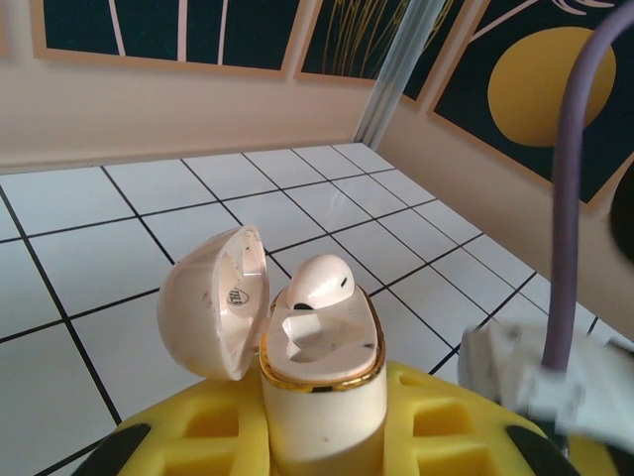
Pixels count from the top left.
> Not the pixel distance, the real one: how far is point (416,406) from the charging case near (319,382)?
About 0.022 m.
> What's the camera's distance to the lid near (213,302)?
About 0.066 m.
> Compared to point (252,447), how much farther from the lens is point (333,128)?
About 0.716 m.
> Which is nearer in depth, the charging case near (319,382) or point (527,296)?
The charging case near (319,382).
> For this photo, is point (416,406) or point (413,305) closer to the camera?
Point (416,406).
